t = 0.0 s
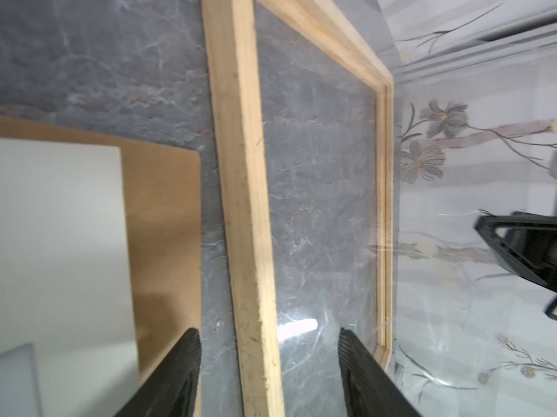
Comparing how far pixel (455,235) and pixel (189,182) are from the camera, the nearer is pixel (189,182).
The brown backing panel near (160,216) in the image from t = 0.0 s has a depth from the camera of 3.7 inches.
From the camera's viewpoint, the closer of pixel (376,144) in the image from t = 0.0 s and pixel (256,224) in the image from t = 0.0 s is pixel (256,224) in the image from t = 0.0 s.
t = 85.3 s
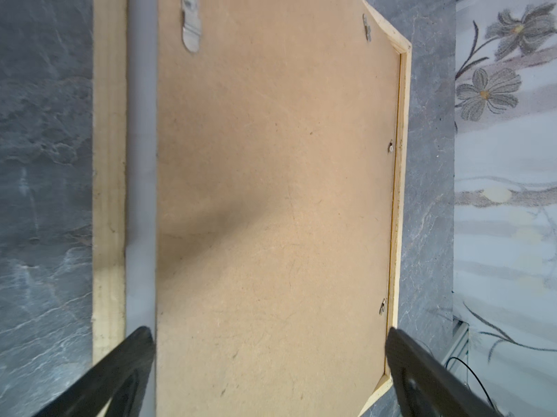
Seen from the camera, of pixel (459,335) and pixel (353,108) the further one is pixel (459,335).
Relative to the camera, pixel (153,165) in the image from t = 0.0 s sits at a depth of 3.5 inches.
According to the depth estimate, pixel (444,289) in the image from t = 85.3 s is 19.7 inches from the camera.
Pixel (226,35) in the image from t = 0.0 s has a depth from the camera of 4.2 inches.
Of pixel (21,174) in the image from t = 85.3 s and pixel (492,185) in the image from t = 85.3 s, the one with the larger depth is pixel (492,185) in the image from t = 85.3 s.
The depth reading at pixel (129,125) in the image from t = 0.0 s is 3.3 inches.
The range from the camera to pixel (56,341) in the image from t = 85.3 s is 4.7 inches.
